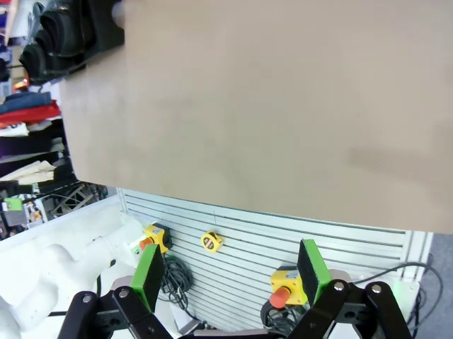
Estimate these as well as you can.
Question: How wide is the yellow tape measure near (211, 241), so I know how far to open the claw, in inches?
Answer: 2.1 in.

